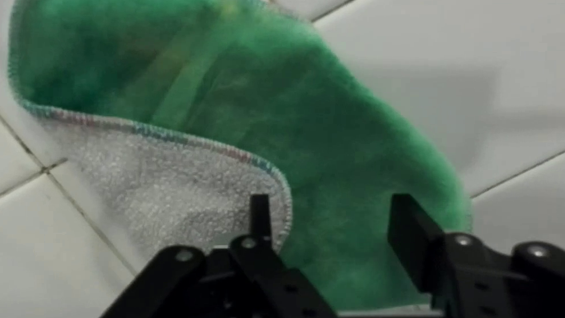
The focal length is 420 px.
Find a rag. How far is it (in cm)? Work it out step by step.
Location: (231, 80)
Edge pixels: (8, 64), (469, 212)
Apparent span = sqrt((469 - 8)**2 + (212 - 64)**2) = 484 px
Physical span ~ 19.4 cm
Depth = focal length * physical span / apparent span = 420 * 19.4 / 484 = 16.8 cm
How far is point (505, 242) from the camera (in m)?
0.220
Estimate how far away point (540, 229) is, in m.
0.219
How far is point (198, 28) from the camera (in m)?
0.150
